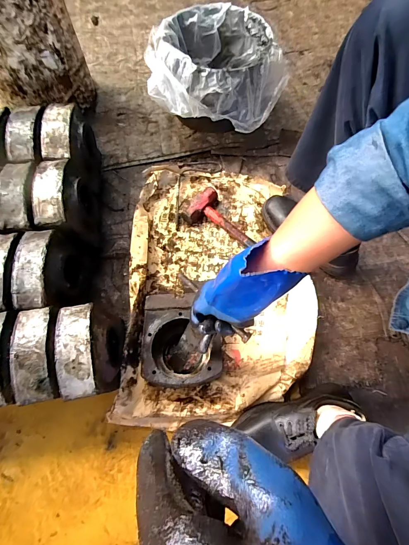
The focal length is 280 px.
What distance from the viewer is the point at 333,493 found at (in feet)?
1.09

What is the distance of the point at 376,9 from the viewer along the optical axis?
12.20 inches

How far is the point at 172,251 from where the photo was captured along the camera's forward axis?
70.0 cm

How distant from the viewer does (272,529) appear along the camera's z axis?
0.11 metres

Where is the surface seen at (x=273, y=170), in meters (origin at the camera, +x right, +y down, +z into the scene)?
(0.192, -0.283, 0.779)

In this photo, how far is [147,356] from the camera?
0.54m

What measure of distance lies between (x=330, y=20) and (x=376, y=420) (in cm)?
116.7

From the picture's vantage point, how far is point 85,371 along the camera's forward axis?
45.2cm

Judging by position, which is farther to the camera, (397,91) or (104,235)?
(104,235)

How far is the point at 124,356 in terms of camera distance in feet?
1.85

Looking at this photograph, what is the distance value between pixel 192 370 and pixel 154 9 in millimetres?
1159

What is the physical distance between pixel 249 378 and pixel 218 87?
659mm

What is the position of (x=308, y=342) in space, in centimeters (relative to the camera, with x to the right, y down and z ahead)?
(21.9, 14.7, 59.0)

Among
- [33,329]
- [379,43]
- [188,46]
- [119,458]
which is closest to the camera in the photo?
[379,43]

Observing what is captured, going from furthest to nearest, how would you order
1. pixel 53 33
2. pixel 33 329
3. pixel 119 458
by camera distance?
pixel 53 33 → pixel 119 458 → pixel 33 329

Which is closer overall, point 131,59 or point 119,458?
point 119,458

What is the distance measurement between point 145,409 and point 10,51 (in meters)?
0.82

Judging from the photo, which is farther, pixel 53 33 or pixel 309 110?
pixel 309 110

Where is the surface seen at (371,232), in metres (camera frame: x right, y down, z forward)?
(0.172, -0.042, 0.290)

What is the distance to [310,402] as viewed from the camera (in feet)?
1.75

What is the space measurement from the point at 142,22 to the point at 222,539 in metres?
1.27

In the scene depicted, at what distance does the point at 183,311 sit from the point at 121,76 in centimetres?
78.7

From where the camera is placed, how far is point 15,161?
596mm
